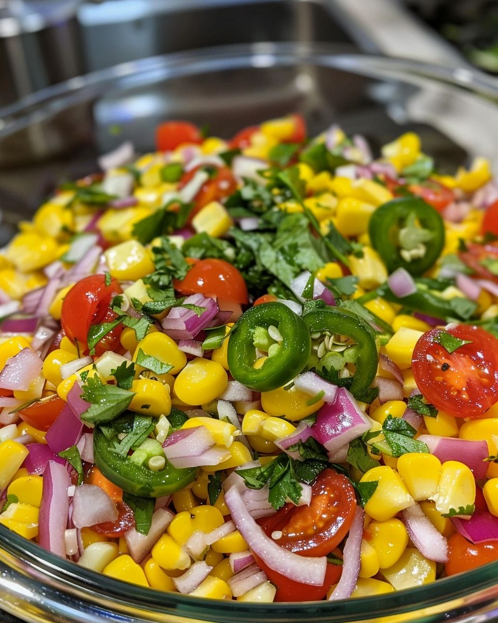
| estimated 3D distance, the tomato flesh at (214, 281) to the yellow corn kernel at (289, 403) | 4cm |
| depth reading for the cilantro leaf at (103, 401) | 18cm |
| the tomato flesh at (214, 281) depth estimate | 20cm |
